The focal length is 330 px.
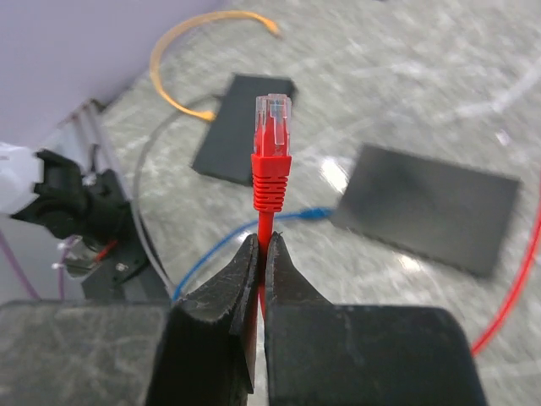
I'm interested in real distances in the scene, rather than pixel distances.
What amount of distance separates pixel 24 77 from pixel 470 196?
0.704 metres

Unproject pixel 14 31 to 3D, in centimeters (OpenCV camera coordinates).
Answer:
(-41.1, -26.6, 51.8)

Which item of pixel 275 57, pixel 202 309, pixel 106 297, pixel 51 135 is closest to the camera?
pixel 202 309

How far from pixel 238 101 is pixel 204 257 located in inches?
8.84

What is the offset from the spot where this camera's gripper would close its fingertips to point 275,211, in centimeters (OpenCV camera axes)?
(0.5, -1.5, -1.9)

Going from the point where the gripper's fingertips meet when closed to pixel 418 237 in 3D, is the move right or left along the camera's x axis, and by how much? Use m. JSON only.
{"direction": "right", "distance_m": 0.143}

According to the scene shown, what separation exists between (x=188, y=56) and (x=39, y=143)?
35.7 cm

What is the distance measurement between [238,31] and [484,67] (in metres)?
0.382

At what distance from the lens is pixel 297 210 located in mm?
410

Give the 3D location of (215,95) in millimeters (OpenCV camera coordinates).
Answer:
(-99, -170, 532)

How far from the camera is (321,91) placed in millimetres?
459

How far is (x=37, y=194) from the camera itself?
1.199 ft

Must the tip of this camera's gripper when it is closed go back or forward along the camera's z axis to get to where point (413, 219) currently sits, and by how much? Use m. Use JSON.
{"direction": "forward", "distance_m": 0.182}

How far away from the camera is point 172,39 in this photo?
2.118ft

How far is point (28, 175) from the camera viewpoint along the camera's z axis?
1.195 feet

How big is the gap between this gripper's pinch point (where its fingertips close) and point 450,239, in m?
0.236

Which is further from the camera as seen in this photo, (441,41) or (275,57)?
(275,57)

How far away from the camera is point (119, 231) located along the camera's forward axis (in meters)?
0.487

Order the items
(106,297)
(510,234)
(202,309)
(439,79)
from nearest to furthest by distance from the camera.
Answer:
1. (202,309)
2. (510,234)
3. (439,79)
4. (106,297)

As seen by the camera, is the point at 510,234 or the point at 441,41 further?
the point at 441,41

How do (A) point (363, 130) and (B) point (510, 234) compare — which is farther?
(A) point (363, 130)

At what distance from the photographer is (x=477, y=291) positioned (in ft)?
1.022

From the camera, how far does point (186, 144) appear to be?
0.519 metres

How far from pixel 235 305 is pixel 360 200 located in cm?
30.4

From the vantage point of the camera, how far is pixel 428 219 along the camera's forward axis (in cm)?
32.6

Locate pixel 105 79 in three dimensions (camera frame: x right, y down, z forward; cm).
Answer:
(-33.3, -23.5, 64.1)

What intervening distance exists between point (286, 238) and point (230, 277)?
0.309m
